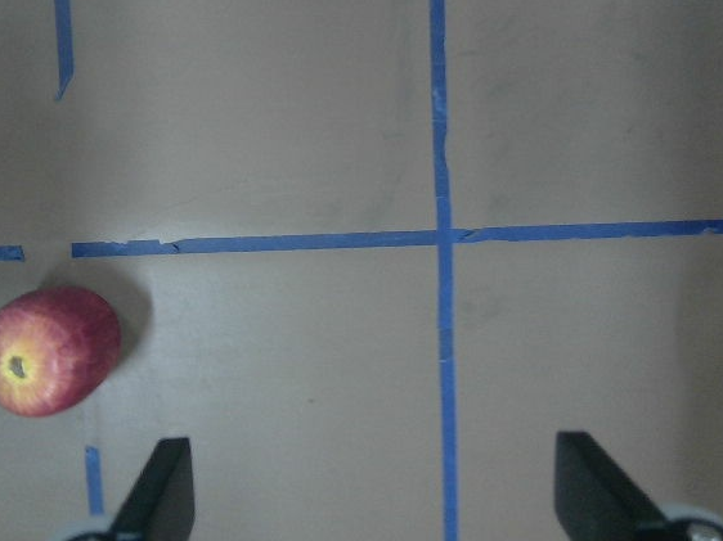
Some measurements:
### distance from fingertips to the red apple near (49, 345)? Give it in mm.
approximately 250 millimetres

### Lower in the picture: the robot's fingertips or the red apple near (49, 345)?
the robot's fingertips

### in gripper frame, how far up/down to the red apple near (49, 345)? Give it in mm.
down by 27 millimetres

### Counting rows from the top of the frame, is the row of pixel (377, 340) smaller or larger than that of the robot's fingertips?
smaller

